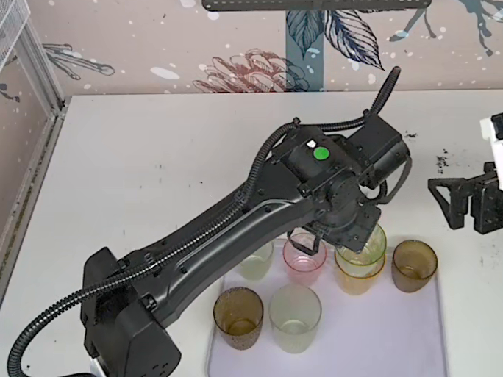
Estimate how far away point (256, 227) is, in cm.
49.4
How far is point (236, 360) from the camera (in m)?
0.868
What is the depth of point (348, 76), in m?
1.234
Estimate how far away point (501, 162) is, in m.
0.637
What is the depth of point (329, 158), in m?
0.523
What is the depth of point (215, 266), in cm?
47.5
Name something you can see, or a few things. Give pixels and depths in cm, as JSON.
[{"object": "olive amber textured glass", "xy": [239, 316], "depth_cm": 87.5}, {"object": "dark amber textured glass", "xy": [415, 262], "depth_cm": 91.8}, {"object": "tall pale green glass", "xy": [294, 308], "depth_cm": 81.4}, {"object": "lavender plastic tray", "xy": [382, 346], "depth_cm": 86.5}]
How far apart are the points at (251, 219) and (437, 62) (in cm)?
84.9
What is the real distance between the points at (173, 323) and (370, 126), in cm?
29.5
